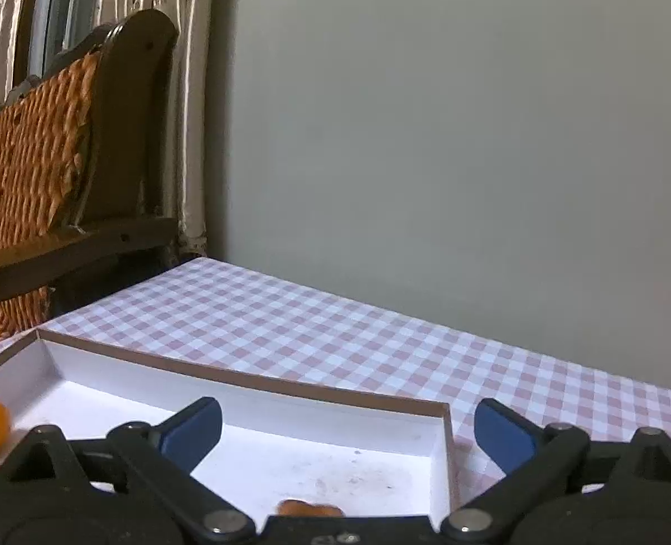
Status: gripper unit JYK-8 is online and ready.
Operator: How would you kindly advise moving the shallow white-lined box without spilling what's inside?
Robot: Keep it level and move slowly
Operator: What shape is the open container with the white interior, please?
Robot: Rectangular, with low sides
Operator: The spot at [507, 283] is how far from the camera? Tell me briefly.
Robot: 43.5 centimeters from the camera.
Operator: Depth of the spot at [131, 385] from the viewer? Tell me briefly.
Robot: I'd estimate 27.6 centimeters.
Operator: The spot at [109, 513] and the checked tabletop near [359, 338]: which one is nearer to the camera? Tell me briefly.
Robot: The spot at [109, 513], by the look of it.
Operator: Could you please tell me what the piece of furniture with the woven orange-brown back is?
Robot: It looks like a wooden chair or bench with a woven wicker back.
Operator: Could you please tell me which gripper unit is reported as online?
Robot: The gripper unit reported as online is JYK-8.
